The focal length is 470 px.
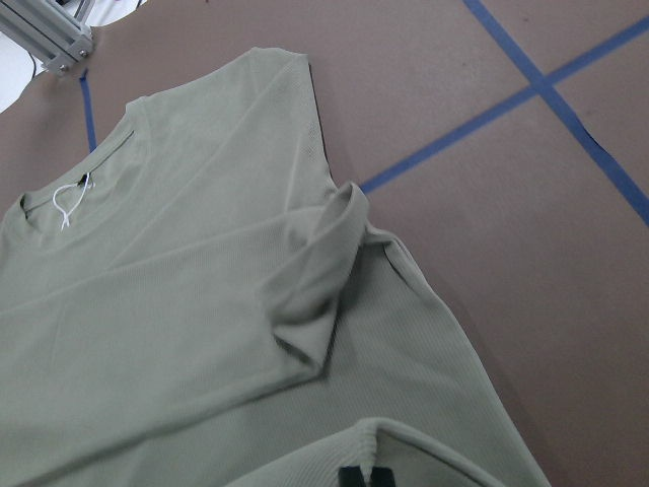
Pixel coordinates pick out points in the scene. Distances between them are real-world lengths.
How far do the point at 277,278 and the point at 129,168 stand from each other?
0.237 metres

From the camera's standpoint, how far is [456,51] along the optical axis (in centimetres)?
37.3

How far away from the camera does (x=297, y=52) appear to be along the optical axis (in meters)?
0.445

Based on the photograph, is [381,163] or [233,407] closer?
[233,407]

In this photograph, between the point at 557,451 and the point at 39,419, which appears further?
the point at 39,419

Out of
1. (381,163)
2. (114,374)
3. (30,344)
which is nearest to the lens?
(381,163)

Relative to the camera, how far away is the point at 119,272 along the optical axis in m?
0.434

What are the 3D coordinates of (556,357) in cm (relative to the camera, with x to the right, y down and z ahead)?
(13.3, 6.7, 27.1)

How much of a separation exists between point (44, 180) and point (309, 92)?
34.2 centimetres

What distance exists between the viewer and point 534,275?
0.291 metres

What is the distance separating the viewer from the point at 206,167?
17.14 inches

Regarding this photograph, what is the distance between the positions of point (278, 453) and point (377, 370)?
88 millimetres

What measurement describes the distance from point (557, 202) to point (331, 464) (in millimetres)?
216

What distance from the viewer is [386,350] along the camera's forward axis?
0.309 metres

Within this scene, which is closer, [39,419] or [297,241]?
[297,241]

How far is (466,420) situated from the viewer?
0.900ft

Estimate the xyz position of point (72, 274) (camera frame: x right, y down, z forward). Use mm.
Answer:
(-249, 32, 461)

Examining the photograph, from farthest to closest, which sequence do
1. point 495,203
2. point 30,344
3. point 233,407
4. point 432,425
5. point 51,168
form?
point 51,168 → point 30,344 → point 233,407 → point 495,203 → point 432,425

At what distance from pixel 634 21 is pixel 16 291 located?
597mm

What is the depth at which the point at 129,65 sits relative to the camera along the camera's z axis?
0.551 metres

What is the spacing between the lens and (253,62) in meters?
0.461

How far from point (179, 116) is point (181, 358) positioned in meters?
0.249

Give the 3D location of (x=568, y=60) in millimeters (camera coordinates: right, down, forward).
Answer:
(172, -129, 332)
